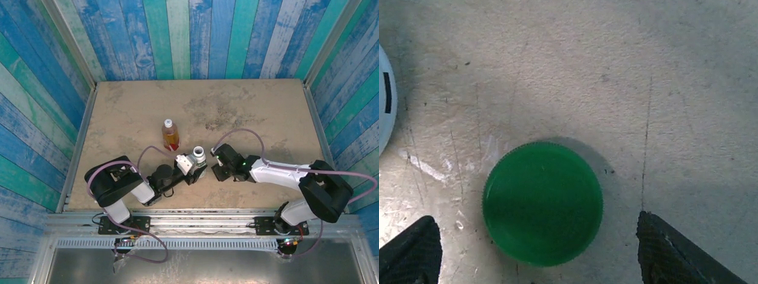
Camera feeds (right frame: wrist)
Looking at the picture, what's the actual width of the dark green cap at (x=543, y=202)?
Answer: 40 millimeters
